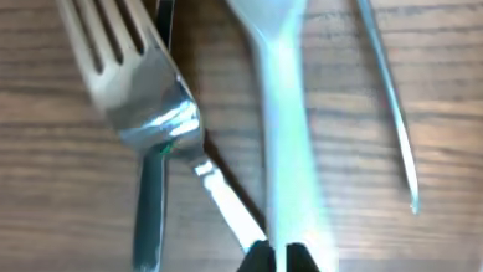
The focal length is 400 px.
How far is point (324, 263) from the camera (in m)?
0.166
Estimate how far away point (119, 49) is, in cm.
10.7
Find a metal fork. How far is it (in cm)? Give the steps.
Pixel: (137, 87)
Edges: (109, 123), (185, 83)
Apparent span = √((185 - 109)² + (123 - 83)²) = 86 px
Actual span ≈ 2.4 cm
Depth = focal length · actual span / apparent span = 400 · 2.4 / 86 = 11.2 cm
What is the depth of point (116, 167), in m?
0.140
